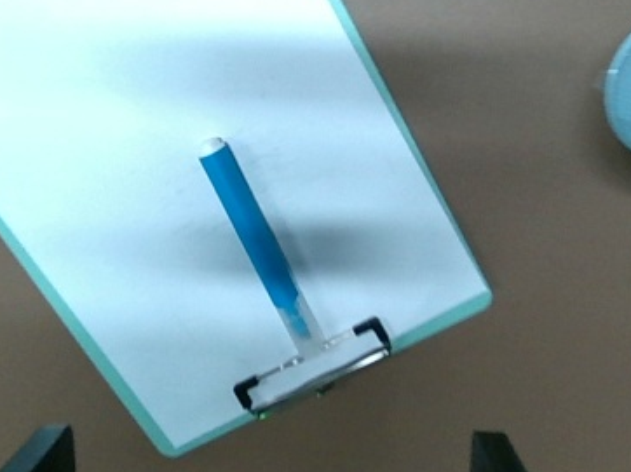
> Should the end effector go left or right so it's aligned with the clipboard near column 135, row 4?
Left, no doubt.
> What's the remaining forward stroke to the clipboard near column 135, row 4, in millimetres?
188 millimetres in the pointing direction.
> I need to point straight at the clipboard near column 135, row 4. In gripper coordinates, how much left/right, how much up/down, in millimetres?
The gripper should go 81 millimetres left and 138 millimetres up.
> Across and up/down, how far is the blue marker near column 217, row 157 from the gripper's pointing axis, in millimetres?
Move 41 millimetres left and 62 millimetres up.
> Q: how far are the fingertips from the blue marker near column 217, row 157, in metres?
0.202 metres.
